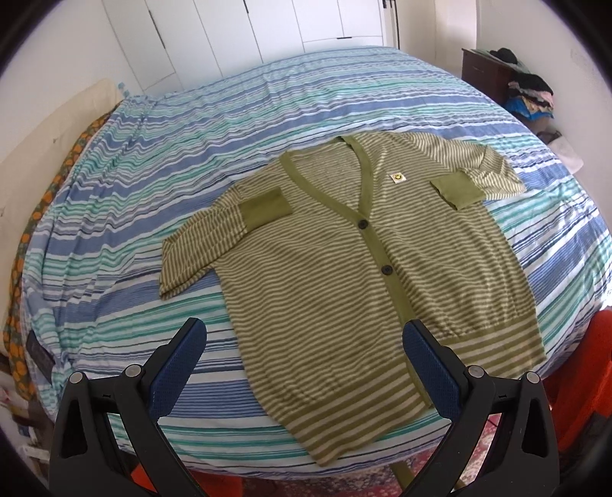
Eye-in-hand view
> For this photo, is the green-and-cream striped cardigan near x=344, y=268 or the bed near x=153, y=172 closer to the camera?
Going with the green-and-cream striped cardigan.
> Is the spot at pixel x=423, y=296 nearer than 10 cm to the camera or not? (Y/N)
N
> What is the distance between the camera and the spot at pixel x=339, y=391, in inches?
Looks like 8.9 in.
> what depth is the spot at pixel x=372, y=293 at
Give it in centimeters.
It's about 28.7 cm away.
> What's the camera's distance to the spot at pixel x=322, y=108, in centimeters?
Roughly 58.6 cm.
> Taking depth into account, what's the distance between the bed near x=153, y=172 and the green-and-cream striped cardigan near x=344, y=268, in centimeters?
Best guess: 65.2 cm.
